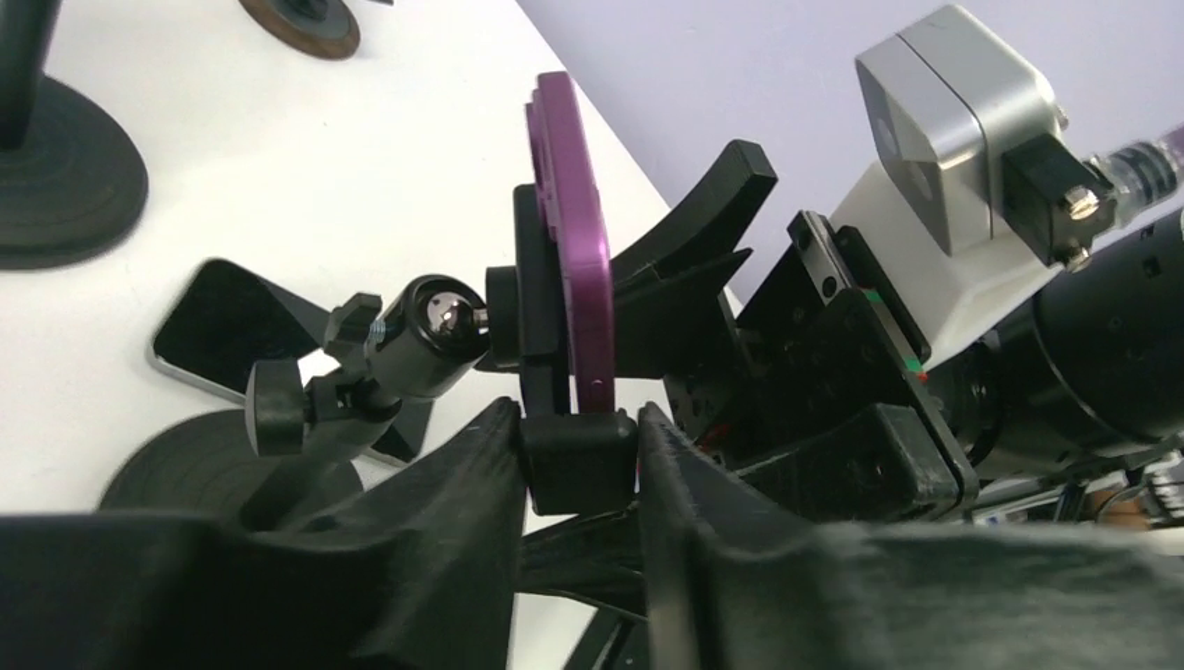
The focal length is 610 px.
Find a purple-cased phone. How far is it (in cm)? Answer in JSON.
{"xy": [564, 184], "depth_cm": 11.4}
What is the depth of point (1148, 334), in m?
0.16
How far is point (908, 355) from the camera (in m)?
0.15
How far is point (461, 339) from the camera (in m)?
0.16
